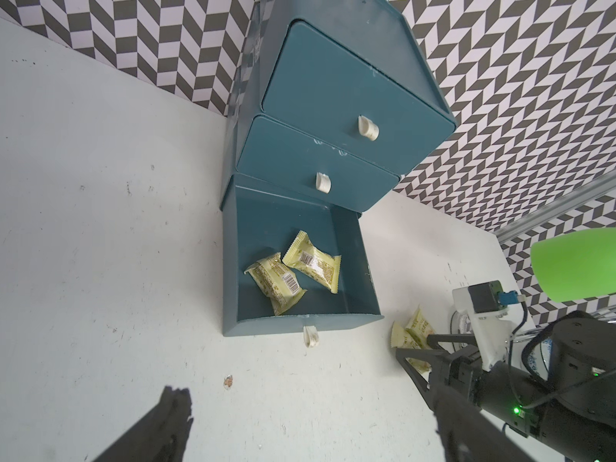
<question>How much more forward travel do the fingers need to be level with the bottom drawer @ (267, 212)?</question>
<answer>about 0.311 m</answer>
<question>How far left/right must the TCP travel to sit in line with the teal drawer chest @ (339, 112)?</question>
<answer>0.042 m to the right</answer>
<question>The bottom drawer @ (267, 212) — left of the gripper or not?</question>
<answer>yes</answer>
<question>Along the direction of approach, how far does the teal drawer chest @ (339, 112) lie ahead of the tips?</question>
<answer>about 0.203 m</answer>
<question>In the gripper's frame, where vertically is the teal drawer chest @ (339, 112) compared with the gripper's line of pointing?</question>
<answer>0.082 m up</answer>
